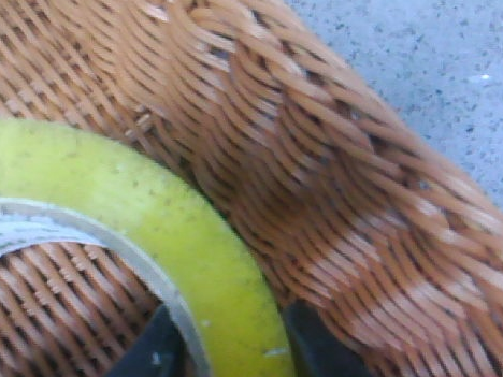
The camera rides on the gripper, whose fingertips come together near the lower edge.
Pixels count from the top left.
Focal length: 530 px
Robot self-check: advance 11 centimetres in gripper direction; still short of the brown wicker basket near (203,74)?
No.
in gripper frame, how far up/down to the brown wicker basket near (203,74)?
Up 5.8 centimetres.
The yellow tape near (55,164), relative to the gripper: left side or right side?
Left.
